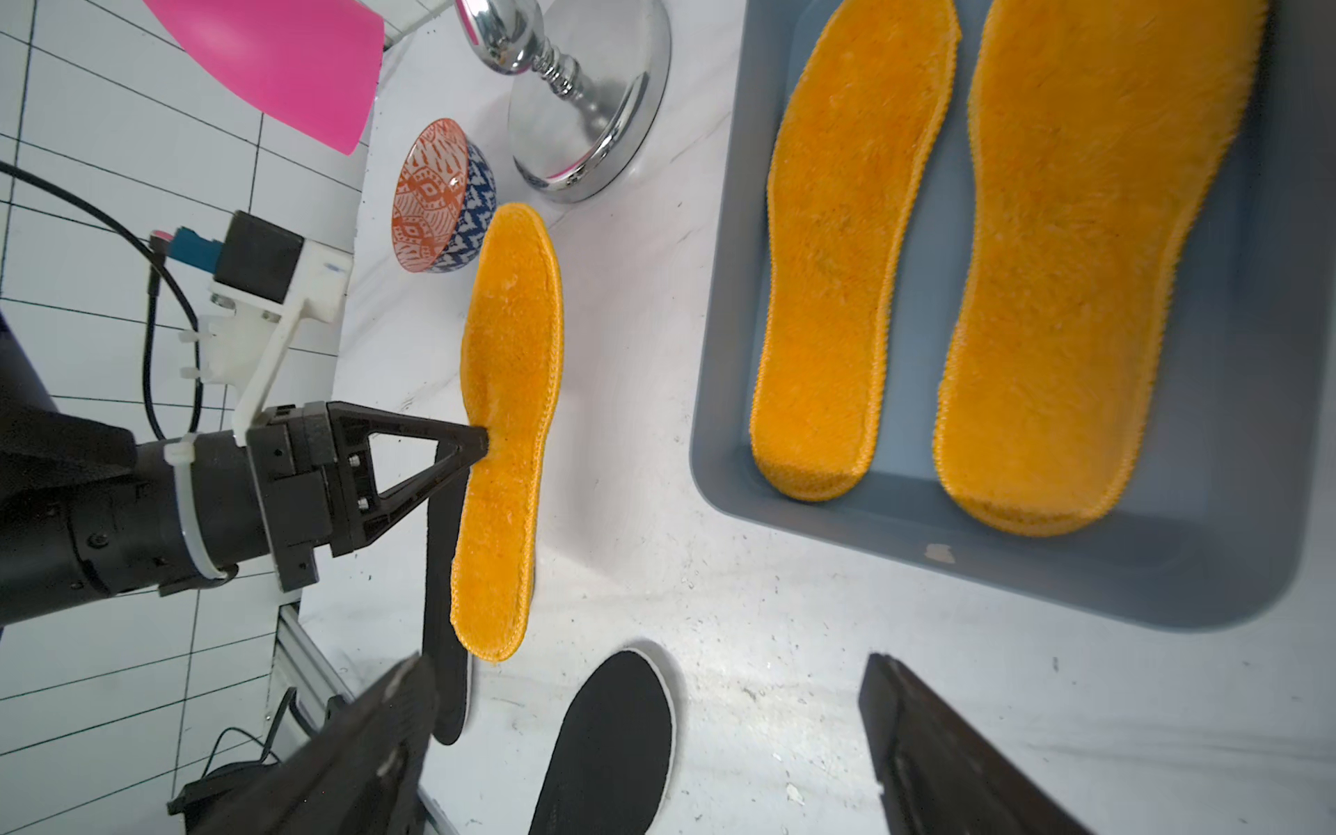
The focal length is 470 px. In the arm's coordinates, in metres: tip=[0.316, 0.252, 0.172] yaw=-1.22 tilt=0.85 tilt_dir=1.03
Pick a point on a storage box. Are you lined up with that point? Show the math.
Storage box: at (1084, 578)
Spot straight below the gripper: (847, 580)
Gap right in the image ≈ 0.083 m
Gap up in the image ≈ 0.010 m
Image right, in the arm's axes = (cos(yaw), sin(yaw)) = (cos(-1.22), sin(-1.22)) = (0.344, -0.939)
Image up, in the arm's axes = (-sin(yaw), cos(yaw)) = (0.939, 0.344)
Move = gap right · image right + gap up · image up = 0.083 · (0.344, -0.939) + 0.010 · (0.939, 0.344) = (0.038, -0.074) m
Goal = tip + move = (0.316, 0.252) + (0.038, -0.074) = (0.354, 0.178) m
Distance to move = √(0.038² + (-0.074)²) = 0.083 m
Lined up (within 0.02 m)? 0.083 ≥ 0.02, so no
